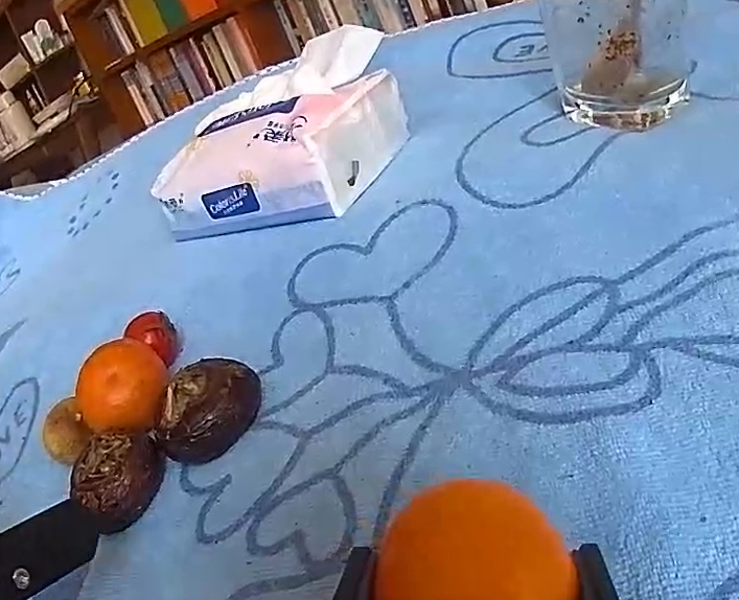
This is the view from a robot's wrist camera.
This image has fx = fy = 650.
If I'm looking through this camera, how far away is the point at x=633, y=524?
132 mm.

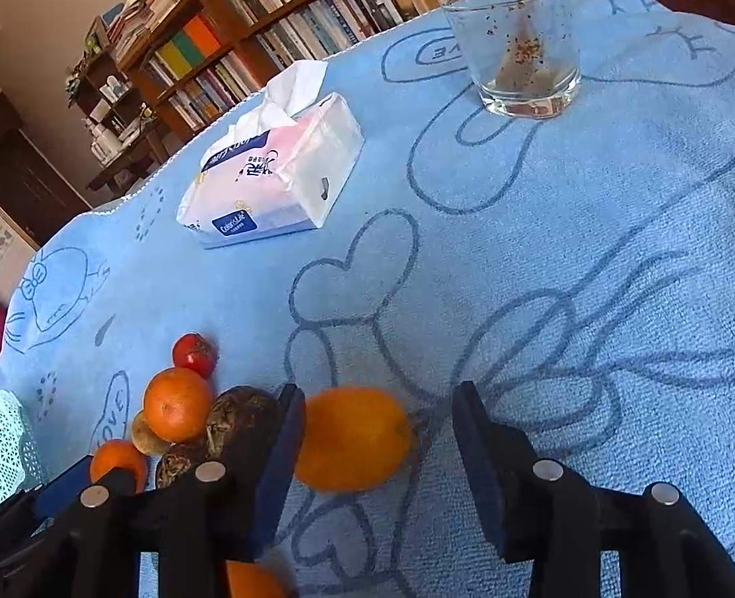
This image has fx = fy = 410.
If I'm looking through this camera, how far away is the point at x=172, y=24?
1231 mm.

